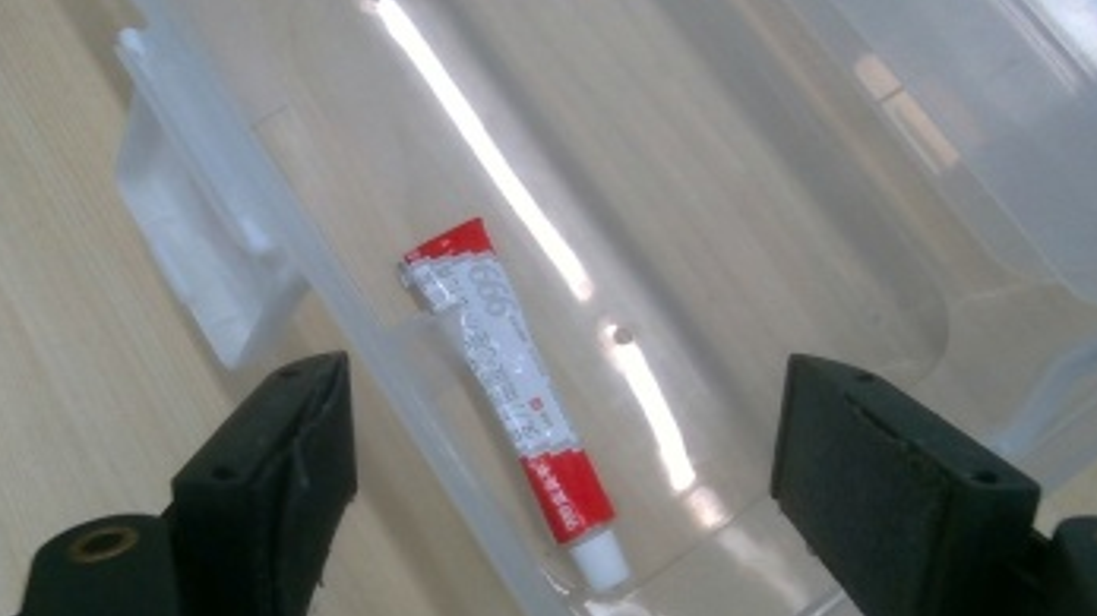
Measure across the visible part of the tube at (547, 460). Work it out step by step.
Real size ≈ 12.9 cm
Edge pixels: (436, 237), (610, 585)
Size in pixels = sqrt((610 - 436)^2 + (585 - 237)^2) = 389 px
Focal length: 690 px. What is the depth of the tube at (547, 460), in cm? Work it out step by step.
Depth = focal length * real size / size in pixels = 690 * 12.9 / 389 = 22.9 cm
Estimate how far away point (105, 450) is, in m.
0.23
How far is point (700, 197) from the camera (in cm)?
25.0
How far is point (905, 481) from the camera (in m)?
0.07
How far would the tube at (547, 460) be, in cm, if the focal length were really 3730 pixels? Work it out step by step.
Depth = focal length * real size / size in pixels = 3730 * 12.9 / 389 = 123.7 cm
